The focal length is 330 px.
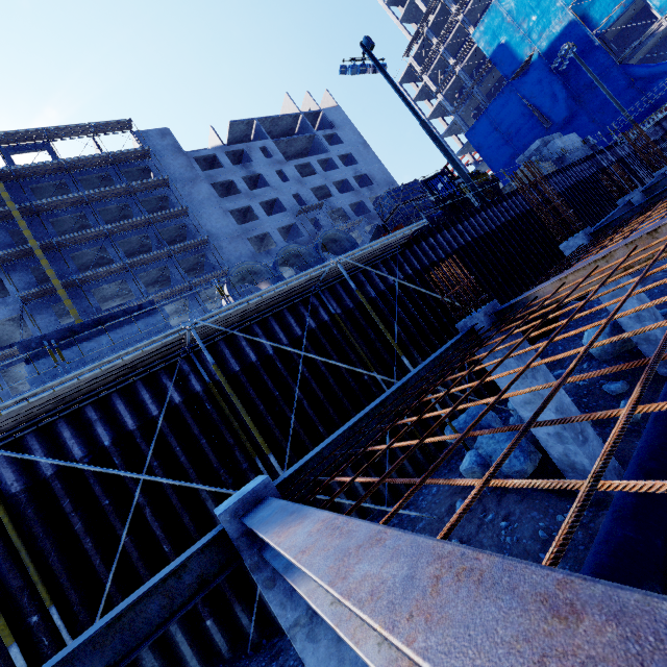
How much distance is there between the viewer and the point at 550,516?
5.68 metres

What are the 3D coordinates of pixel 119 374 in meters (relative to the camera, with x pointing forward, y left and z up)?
(6.94, 4.46, -0.86)

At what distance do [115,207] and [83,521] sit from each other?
37.3 meters

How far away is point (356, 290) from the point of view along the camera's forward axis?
28.2 feet

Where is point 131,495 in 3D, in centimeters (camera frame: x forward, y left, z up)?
(667, 403, -324)

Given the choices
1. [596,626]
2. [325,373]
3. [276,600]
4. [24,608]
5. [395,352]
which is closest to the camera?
[596,626]

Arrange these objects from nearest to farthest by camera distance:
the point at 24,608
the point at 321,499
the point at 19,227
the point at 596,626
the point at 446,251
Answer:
1. the point at 596,626
2. the point at 24,608
3. the point at 321,499
4. the point at 446,251
5. the point at 19,227

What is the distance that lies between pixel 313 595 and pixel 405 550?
3.90 ft

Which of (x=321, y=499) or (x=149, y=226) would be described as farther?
(x=149, y=226)

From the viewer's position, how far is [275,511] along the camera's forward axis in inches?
107

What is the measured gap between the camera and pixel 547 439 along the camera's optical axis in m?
5.96

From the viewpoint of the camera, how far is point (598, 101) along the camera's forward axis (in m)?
37.6

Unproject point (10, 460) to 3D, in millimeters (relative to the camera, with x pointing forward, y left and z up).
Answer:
(6207, 6003, -2357)

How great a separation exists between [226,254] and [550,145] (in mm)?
30098

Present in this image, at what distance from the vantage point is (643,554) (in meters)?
3.58

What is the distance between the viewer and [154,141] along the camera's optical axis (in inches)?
1500

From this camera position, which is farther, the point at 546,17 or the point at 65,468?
the point at 546,17

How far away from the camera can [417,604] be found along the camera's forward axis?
92cm

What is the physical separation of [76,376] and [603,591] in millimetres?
7336

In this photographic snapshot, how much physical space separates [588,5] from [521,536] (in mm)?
53979

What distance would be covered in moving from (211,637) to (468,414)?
7.34 meters

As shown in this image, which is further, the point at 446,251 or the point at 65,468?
the point at 446,251

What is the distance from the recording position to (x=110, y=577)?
6.04 meters
